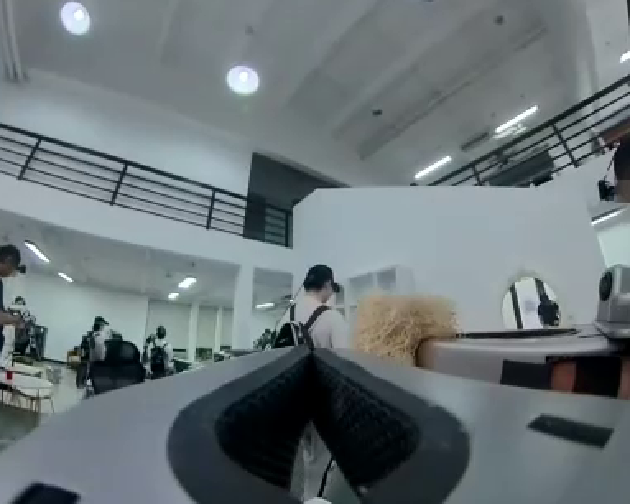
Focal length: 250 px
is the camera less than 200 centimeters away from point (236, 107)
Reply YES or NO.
NO
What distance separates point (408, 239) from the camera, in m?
2.633 meters
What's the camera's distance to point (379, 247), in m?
2.934 meters
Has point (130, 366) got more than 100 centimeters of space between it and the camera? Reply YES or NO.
YES
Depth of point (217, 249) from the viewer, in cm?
368.1 centimeters
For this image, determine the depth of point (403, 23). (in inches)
124.7 inches
